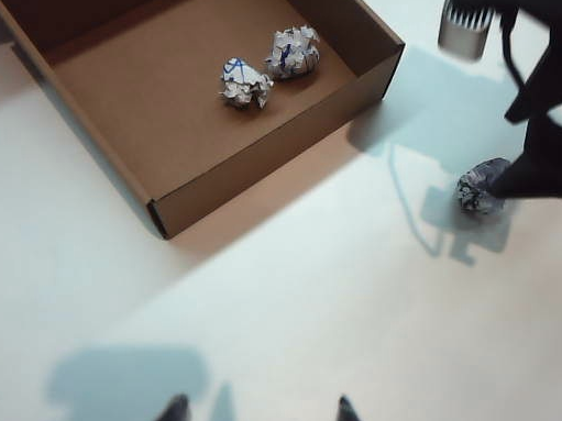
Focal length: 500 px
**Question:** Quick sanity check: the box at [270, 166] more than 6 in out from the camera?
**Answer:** yes

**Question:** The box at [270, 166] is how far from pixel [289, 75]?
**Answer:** ~3.2 in

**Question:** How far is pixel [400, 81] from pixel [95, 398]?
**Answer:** ~12.5 in

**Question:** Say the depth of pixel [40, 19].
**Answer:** ~14.7 in

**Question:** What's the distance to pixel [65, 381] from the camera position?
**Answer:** ~12.2 in

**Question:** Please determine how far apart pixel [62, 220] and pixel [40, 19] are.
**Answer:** ~5.8 in

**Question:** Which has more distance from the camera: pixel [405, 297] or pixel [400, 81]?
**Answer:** pixel [400, 81]

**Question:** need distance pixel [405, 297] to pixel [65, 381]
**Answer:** ~8.7 in

